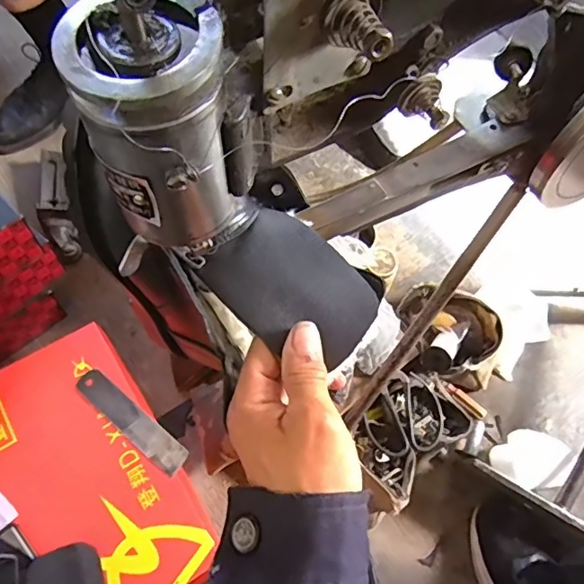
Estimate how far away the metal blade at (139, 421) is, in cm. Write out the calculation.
Edge pixels: (82, 375), (181, 467)
Actual size ≈ 15.5 cm
Apparent size = √((181 - 82)² + (467 - 375)²) = 135 px
Focal length ≈ 530 px
Depth = focal length × actual size / apparent size = 530 × 15.5 / 135 = 60.9 cm
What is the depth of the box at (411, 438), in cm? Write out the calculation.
Edge pixels: (447, 384), (364, 481)
Actual size ≈ 17.2 cm
Apparent size = √((447 - 364)² + (481 - 384)²) = 128 px
Depth = focal length × actual size / apparent size = 530 × 17.2 / 128 = 71.2 cm
